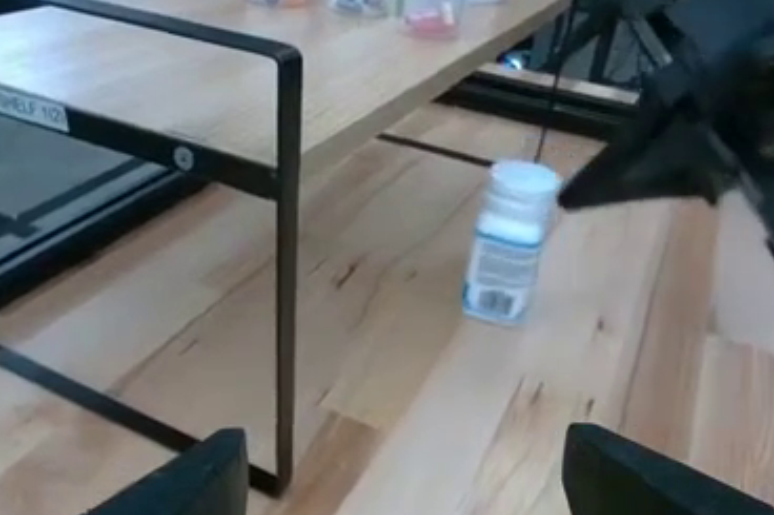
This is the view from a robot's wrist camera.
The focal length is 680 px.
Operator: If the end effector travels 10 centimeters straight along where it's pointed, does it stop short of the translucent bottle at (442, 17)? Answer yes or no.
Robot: Yes
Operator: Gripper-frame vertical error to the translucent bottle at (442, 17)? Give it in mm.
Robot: 91 up
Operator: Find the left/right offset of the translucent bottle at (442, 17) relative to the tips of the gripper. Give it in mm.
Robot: 39 to the right
